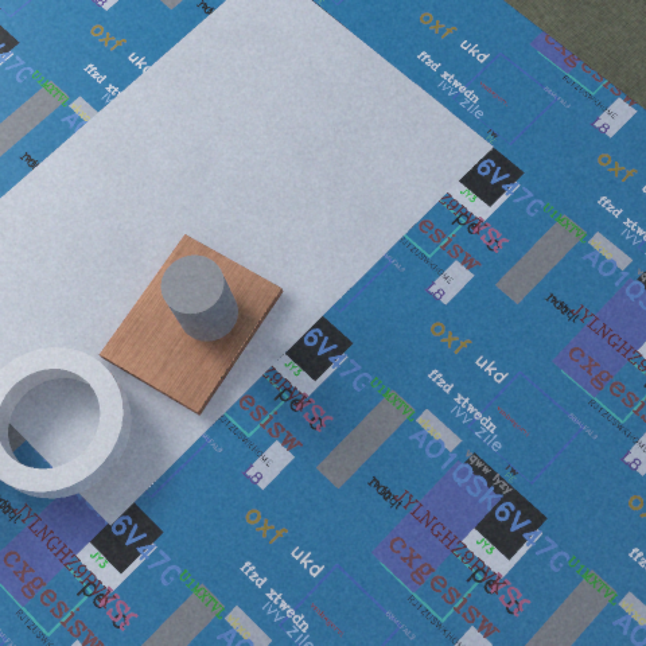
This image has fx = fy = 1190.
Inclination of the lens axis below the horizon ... 69 deg
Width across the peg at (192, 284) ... 2 in
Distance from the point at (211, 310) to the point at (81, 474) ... 6 in
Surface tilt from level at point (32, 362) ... 0 deg
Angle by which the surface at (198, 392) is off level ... 0 deg
